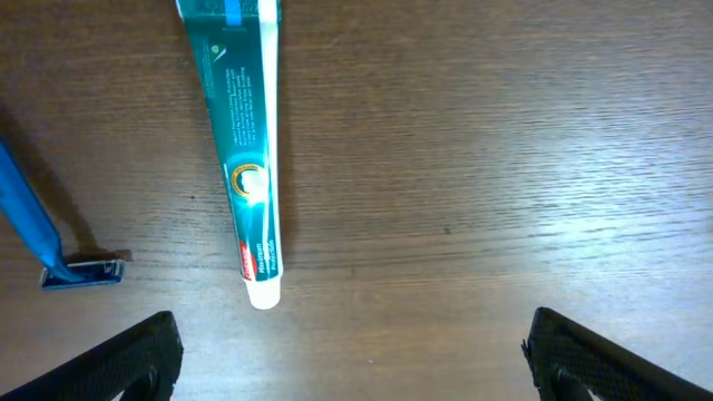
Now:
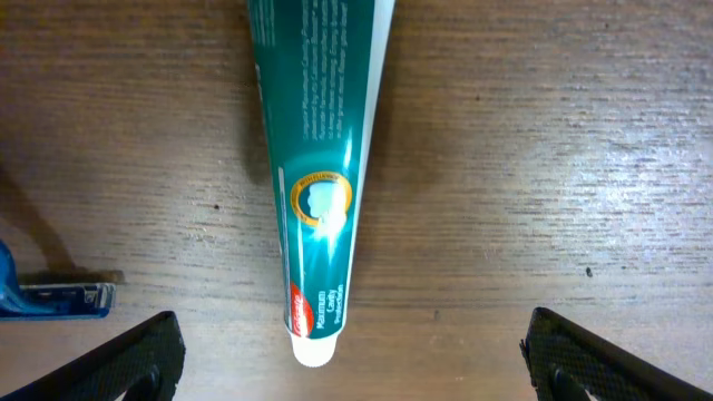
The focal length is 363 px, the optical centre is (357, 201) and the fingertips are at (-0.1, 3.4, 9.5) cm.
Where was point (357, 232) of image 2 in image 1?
[278, 204]
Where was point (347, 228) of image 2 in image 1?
[269, 199]
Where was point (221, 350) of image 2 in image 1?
[202, 315]
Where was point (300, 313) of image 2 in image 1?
[247, 261]
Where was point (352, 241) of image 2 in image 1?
[275, 208]
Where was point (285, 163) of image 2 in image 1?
[227, 160]
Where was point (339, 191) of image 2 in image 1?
[260, 175]
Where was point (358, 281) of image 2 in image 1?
[291, 247]
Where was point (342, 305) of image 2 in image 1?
[275, 256]
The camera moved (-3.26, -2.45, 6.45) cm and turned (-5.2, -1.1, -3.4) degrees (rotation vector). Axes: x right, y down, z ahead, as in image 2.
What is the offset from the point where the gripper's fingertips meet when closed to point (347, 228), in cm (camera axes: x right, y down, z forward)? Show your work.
Same point in image 1: (269, 199)
Lens distortion: small
With the camera's turn undone = (269, 199) rotated by (5.2, 1.1, 3.4) degrees = (277, 161)
Shift in x = 277 − 347 = -70 px
Pixels from centre = 277 − 357 = -80 px
Depth = (focal length × move right − pixels from centre × move ahead) / shift = (363 × (-3.26) − (-80) × 6.45) / (-70) = (-1183.38 − (-516)) / (-70) = -667.38 / (-70) = 9.5 cm
Right of the camera = (x − centre x) × depth / focal length = (347 − 357) × 9.5 / 363 = -0.3 cm
Down from the camera = (y − centre y) × depth / focal length = (228 − 201) × 9.5 / 363 = 0.7 cm
Offset = (right, down, depth) − fingertips = (-0.3, 0.7, 9.5) − (-0.1, 3.4, 9.5) = (-0.2, -2.7, 0.0) cm
Would the fingertips close on that exact spot? no
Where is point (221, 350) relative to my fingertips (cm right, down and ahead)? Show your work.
Same point in image 1: (202, 315)
Lens distortion: small
With the camera's turn undone = (202, 315) rotated by (5.2, 1.1, 3.4) degrees = (208, 270)
Shift in y = 270 − 350 = -80 px
Pixels from centre = 270 − 201 = 69 px
Depth = (focal length × move down − pixels from centre × move ahead) / shift = (363 × (-2.45) − 69 × 6.45) / (-80) = (-889.35 − 445.05) / (-80) = -1334.4 / (-80) = 16.7 cm
Right of the camera = (x − centre x) × depth / focal length = (221 − 357) × 16.7 / 363 = -6.3 cm
Down from the camera = (y − centre y) × depth / focal length = (350 − 201) × 16.7 / 363 = 6.9 cm
Offset = (right, down, depth) − fingertips = (-6.3, 6.9, 16.7) − (-0.1, 3.4, 9.5) = (-6.2, 3.5, 7.2) cm
Would the fingertips close on that exact spot? no
